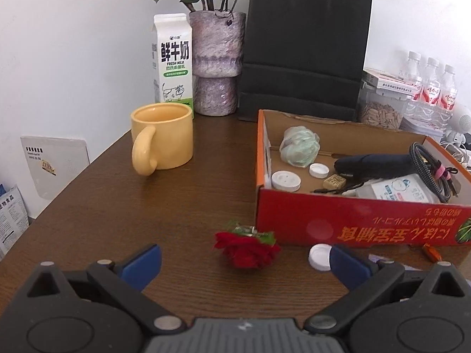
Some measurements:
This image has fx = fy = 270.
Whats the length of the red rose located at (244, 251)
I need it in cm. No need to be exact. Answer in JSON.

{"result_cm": 5}

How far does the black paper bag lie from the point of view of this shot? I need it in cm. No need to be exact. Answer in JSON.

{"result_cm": 47}

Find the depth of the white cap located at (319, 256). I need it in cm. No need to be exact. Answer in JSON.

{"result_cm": 25}

